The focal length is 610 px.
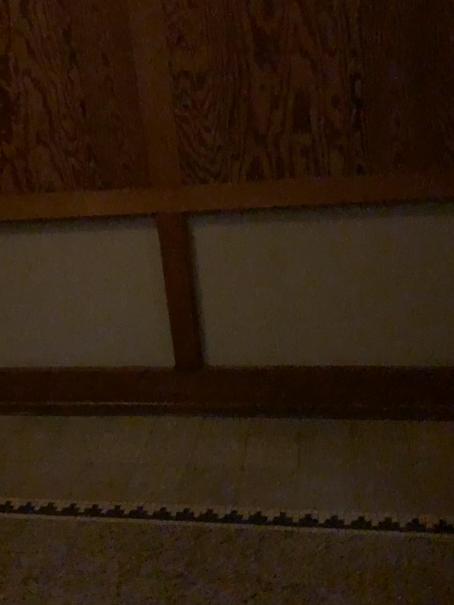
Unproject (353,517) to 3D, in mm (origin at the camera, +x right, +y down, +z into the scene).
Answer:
(400, 680, 1960)

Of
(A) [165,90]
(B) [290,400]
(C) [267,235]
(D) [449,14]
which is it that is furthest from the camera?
(B) [290,400]

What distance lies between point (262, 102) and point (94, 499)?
4.89ft

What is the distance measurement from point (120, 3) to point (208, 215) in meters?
0.79

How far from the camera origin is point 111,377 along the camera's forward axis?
259 centimetres

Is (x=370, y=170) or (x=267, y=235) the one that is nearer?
(x=370, y=170)

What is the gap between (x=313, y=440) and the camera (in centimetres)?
236

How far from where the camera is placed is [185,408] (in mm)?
2561

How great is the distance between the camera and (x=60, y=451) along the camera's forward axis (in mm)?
2403

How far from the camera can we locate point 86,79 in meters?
2.10

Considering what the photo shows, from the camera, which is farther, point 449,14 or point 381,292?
point 381,292

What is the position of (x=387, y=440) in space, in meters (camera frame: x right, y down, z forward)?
(0.60, 0.52, 2.32)

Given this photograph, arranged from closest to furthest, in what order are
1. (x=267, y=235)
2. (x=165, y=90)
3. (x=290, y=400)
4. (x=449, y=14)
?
1. (x=449, y=14)
2. (x=165, y=90)
3. (x=267, y=235)
4. (x=290, y=400)

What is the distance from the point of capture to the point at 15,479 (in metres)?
2.25

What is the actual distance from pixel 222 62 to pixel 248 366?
1175 mm

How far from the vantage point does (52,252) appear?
2425 millimetres

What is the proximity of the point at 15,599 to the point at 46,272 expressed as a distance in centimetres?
121

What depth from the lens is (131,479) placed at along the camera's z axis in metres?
2.21

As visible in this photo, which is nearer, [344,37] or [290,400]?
[344,37]

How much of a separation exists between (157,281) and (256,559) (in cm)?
108

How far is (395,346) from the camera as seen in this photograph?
2.36m

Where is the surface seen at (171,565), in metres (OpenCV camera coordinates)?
(-0.17, 0.79, 1.84)

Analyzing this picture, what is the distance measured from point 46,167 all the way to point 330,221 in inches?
42.6
